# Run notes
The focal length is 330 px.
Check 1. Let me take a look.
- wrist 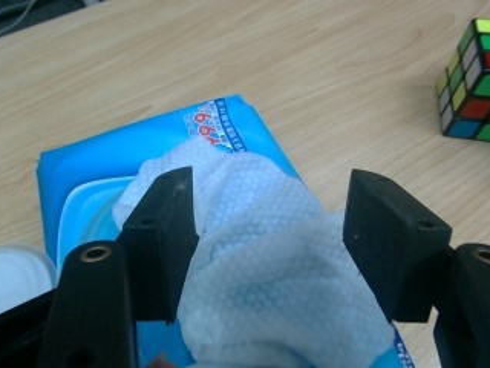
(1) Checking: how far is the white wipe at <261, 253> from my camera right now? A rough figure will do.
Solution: ~123 millimeters.
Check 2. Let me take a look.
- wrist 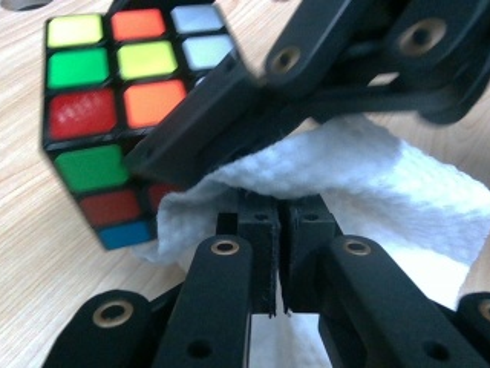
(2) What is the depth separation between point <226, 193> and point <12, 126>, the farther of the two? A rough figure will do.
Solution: ~118 millimeters.
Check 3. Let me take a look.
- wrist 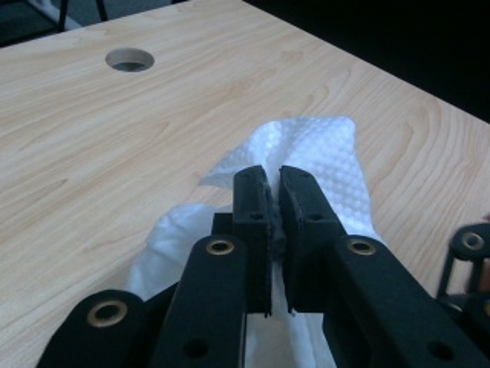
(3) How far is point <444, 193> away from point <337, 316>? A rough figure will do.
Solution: ~277 millimeters.
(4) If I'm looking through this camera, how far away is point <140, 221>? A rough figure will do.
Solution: ~223 millimeters.
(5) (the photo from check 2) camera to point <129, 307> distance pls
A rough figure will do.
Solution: ~58 millimeters.
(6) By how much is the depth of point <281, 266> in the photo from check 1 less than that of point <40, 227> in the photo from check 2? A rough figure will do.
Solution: 53 millimeters.
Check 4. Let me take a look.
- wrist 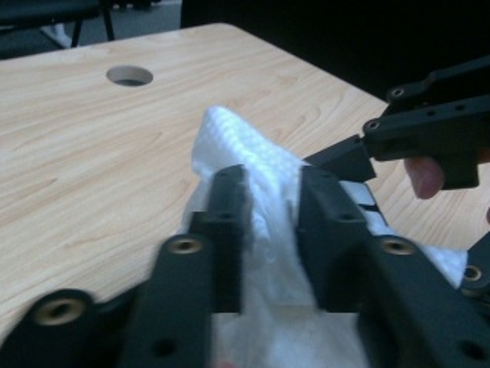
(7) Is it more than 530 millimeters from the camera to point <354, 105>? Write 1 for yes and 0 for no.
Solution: 0
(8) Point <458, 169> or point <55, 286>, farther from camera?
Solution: Point <55, 286>.
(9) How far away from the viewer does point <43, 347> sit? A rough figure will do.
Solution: ~50 millimeters.
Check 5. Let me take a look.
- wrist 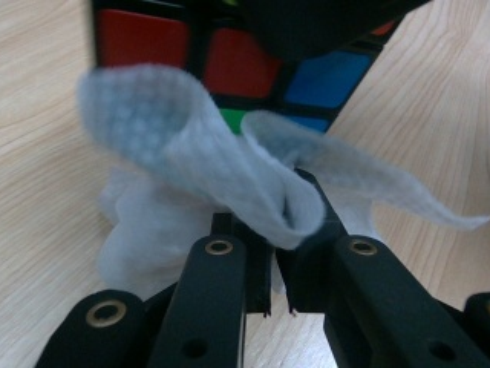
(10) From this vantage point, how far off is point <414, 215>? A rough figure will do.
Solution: ~168 millimeters.
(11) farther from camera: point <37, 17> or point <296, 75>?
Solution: Point <37, 17>.
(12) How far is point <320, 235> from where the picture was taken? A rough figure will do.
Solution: ~76 millimeters.
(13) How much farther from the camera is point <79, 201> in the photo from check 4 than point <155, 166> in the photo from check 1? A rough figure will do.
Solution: 78 millimeters.
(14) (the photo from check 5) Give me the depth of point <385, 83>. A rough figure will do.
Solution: ~223 millimeters.
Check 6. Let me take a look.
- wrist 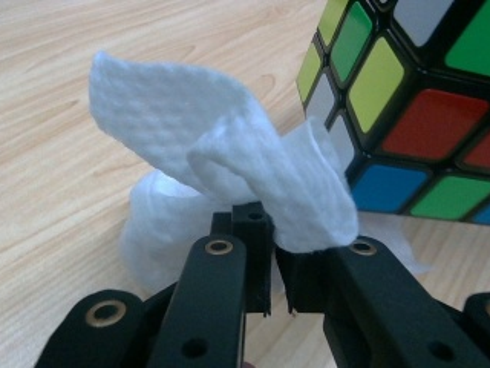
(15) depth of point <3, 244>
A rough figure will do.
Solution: ~142 millimeters.
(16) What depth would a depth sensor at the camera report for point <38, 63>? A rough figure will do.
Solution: ~222 millimeters.
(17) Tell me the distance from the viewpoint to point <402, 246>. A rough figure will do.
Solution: ~163 millimeters.
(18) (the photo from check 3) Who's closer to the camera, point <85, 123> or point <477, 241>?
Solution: Point <477, 241>.
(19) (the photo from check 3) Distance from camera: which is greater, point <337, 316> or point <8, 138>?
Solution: Point <8, 138>.
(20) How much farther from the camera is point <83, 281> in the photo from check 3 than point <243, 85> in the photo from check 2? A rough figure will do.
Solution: 126 millimeters.
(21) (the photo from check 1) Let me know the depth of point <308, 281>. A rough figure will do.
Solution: ~120 millimeters.
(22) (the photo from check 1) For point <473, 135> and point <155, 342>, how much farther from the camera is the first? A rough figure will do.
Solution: ~115 millimeters.
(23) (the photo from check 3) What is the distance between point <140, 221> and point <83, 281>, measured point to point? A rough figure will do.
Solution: ~51 millimeters.
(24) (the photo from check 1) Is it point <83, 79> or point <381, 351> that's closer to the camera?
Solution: Point <381, 351>.
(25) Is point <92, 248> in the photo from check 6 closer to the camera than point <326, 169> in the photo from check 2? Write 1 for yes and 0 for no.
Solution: 0
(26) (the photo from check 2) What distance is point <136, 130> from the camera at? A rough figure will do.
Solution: ~78 millimeters.
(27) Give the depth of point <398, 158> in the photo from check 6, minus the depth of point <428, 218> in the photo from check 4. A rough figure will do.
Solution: -184 millimeters.
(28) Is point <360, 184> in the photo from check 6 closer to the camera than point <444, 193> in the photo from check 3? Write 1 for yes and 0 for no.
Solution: 1
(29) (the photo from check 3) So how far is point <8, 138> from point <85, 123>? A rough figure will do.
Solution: ~56 millimeters.
